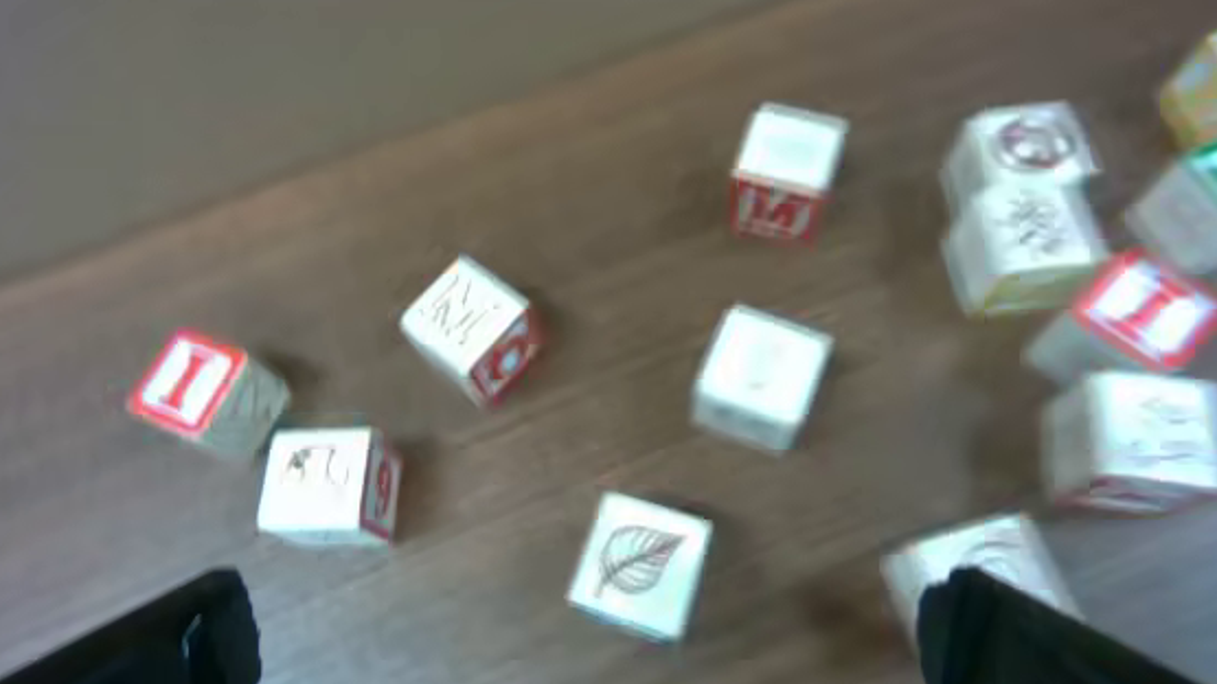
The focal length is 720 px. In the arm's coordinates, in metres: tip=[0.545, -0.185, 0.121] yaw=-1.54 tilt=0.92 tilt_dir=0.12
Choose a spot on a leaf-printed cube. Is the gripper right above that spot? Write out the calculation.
Leaf-printed cube: pixel (639, 566)
Where the gripper would land: (645, 661)
Offset right in the picture: about 0.001 m
Offset up in the picture: about 0.022 m
Picture right, in the arm's axes = (cos(yaw), sin(yaw)) = (cos(-1.54), sin(-1.54)) = (0.031, -1.000)
Picture up, in the arm's axes = (-sin(yaw), cos(yaw)) = (1.000, 0.031)
Move = offset right * picture right + offset up * picture up = 0.001 * (0.031, -1.000) + 0.022 * (1.000, 0.031) = (0.022, 0.000) m
Goal = tip + move = (0.545, -0.185) + (0.022, 0.000) = (0.567, -0.185) m
Length of the move = sqrt(0.022^2 + 0.000^2) = 0.022 m
Lined up (within 0.02 m)? 0.022 >= 0.02, so no
